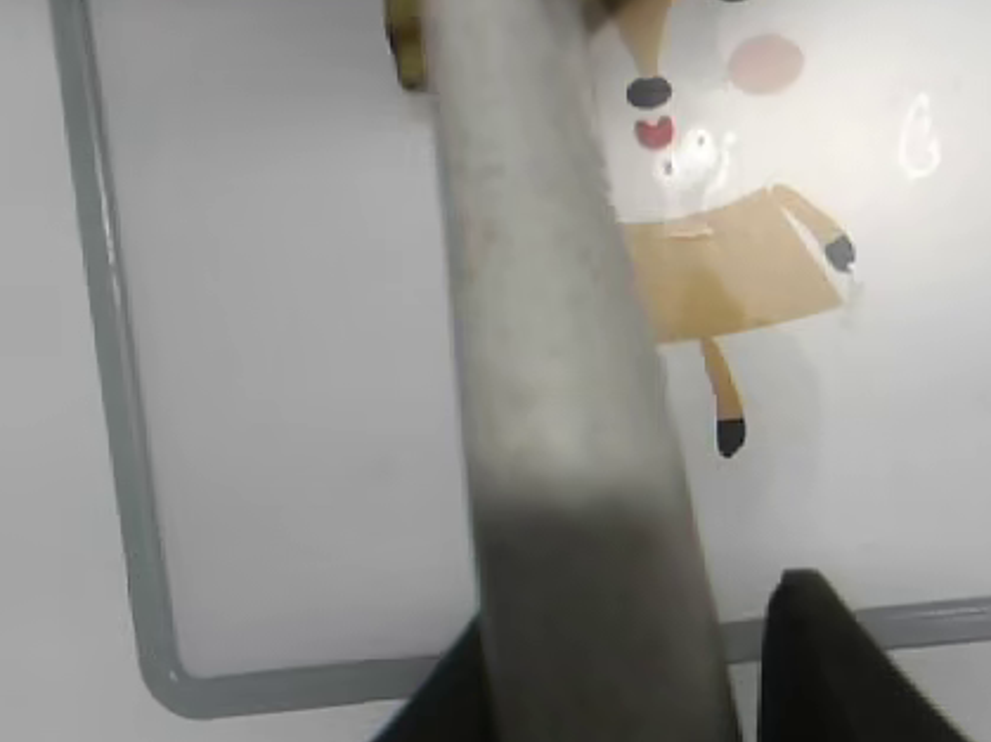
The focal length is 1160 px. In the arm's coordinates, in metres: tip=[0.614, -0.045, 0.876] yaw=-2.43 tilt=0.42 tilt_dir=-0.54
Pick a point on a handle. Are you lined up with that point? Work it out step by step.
Handle: pixel (564, 376)
Going straight down, the gripper lands at: (660, 670)
Gap right in the picture ≈ -0.004 m
Gap up in the picture ≈ 0.030 m
Picture right, in the arm's axes = (cos(yaw), sin(yaw)) = (cos(-2.43), sin(-2.43)) = (-0.757, -0.653)
Picture up, in the arm's axes = (-sin(yaw), cos(yaw)) = (0.653, -0.757)
Move = gap right × picture right + gap up × picture up = -0.004 × (-0.757, -0.653) + 0.030 × (0.653, -0.757) = (0.023, -0.020) m
Target = tip + move = (0.614, -0.045) + (0.023, -0.020) = (0.637, -0.065) m
Distance to move = √(0.023² + (-0.020)²) = 0.030 m
Lined up (within 0.02 m)? 0.030 ≥ 0.02, so no
